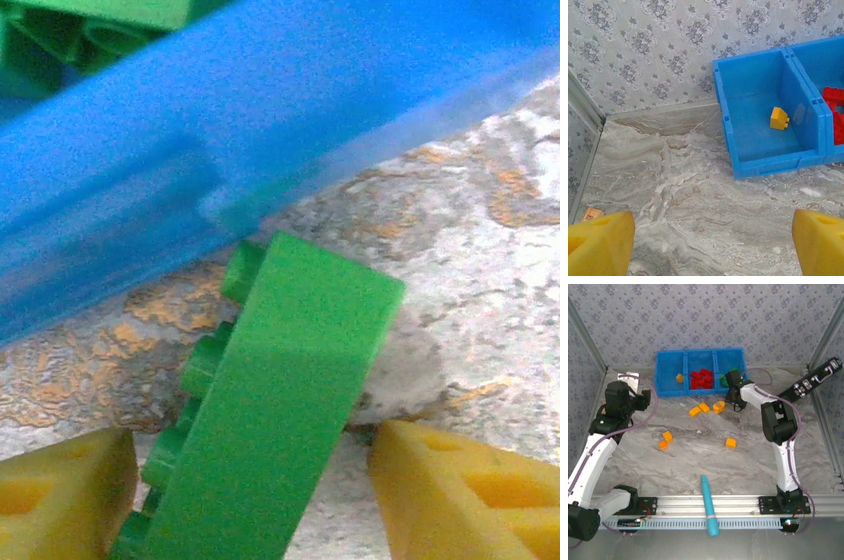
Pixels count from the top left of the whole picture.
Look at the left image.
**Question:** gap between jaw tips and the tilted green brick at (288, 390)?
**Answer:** 0.031 metres

